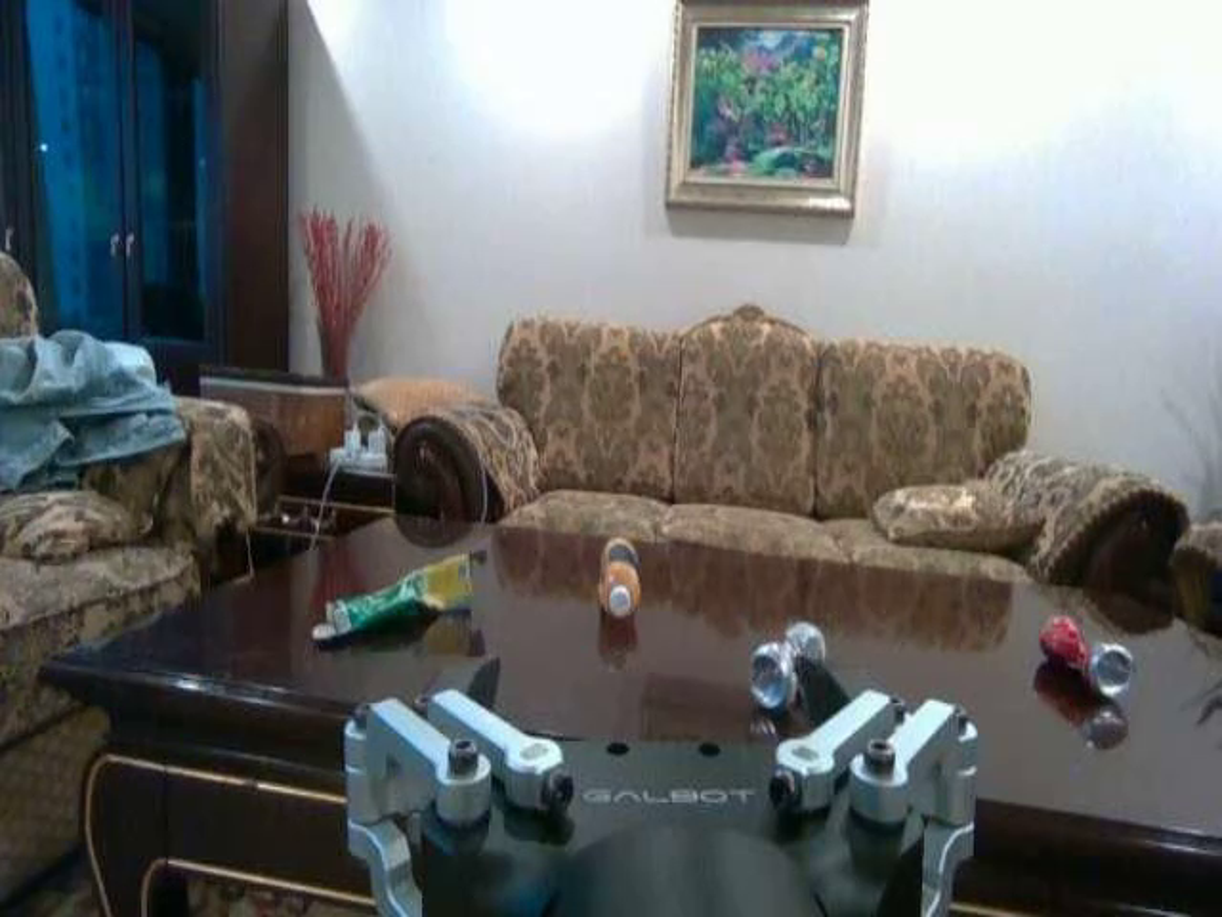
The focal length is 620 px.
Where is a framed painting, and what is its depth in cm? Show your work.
Location: (766, 75)
Edge pixels: (673, 101), (860, 109)
Span in pixels = √((860 − 673)² + (109 − 101)²) = 187 px
Physical span ≈ 76.7 cm
Distance from the camera = focal length × physical span / span in pixels = 620 × 76.7 / 187 = 254.3 cm
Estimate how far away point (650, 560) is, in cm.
124.7
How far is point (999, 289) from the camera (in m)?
2.506
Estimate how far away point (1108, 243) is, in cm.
243.0
